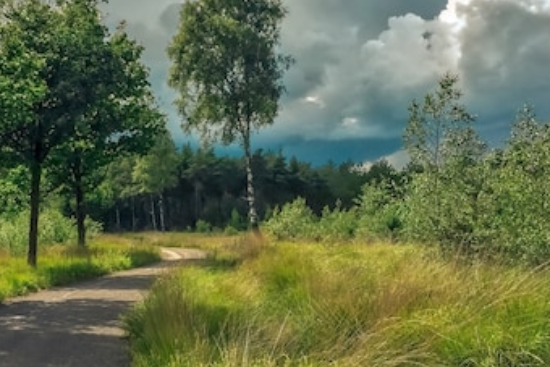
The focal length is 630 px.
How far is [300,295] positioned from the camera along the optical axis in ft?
37.3

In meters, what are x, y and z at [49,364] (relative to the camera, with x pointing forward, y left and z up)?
(9.68, 3.50, -2.80)

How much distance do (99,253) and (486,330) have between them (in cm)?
2769

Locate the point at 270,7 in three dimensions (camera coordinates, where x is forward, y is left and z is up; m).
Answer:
(38.55, 0.28, 10.82)

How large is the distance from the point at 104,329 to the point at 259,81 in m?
26.6

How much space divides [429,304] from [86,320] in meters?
8.00

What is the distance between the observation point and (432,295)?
31.2ft

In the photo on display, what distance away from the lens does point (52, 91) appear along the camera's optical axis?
24.3m

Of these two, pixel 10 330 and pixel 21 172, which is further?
pixel 21 172

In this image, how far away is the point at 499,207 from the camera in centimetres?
1715

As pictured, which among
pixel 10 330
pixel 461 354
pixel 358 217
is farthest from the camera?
pixel 358 217

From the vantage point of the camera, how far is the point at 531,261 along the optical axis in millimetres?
13989

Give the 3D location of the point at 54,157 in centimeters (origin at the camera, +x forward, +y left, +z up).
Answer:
(2517, 903, 105)

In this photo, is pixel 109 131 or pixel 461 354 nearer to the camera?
pixel 461 354

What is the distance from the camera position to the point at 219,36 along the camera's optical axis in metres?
36.9

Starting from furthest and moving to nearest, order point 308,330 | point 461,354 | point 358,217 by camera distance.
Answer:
1. point 358,217
2. point 308,330
3. point 461,354

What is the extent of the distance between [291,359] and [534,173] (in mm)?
12903

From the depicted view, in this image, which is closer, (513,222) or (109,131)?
(513,222)

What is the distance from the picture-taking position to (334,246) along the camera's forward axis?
1985cm

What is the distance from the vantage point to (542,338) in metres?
7.66

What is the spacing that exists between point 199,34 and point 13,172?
16.0m

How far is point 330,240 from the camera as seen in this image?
1043 inches

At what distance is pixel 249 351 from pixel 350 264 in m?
5.98
